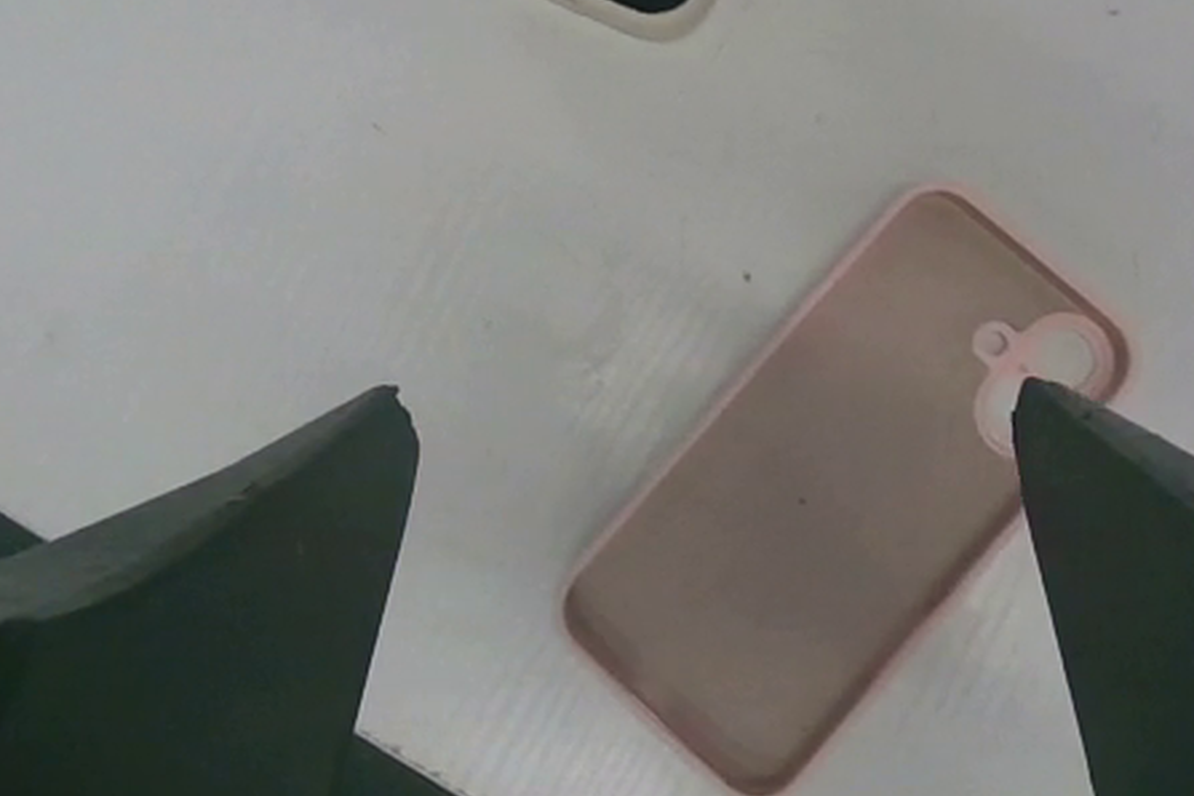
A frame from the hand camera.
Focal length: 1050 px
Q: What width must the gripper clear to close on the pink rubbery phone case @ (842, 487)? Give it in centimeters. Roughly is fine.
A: 7 cm
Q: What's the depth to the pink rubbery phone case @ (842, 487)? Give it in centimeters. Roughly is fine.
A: 26 cm
